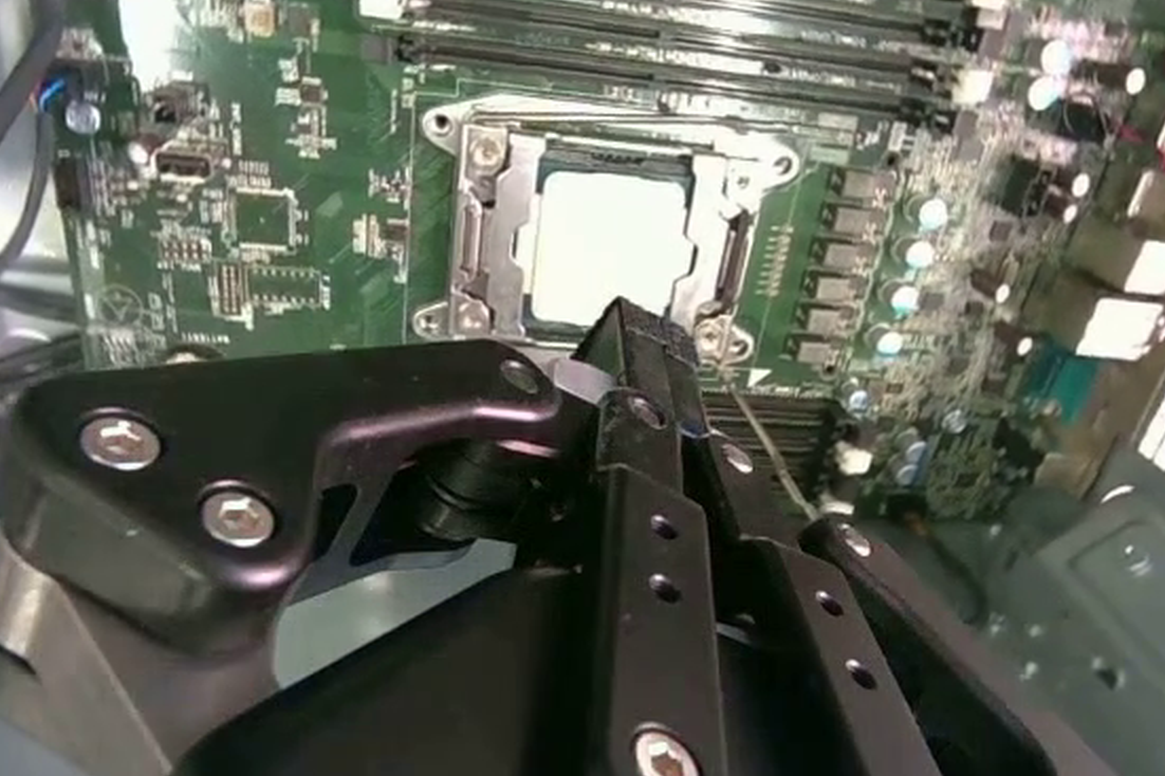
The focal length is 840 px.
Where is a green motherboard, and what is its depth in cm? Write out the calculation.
Location: (791, 123)
Opposite edges: (62, 206), (1096, 206)
Size in pixels = 1096 - 62 = 1034 px
True size: about 29.3 cm
Distance from the camera = focal length * true size / size in pixels = 840 * 29.3 / 1034 = 23.8 cm
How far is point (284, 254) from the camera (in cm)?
23.2
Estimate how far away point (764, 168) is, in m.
0.235
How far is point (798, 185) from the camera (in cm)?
24.0
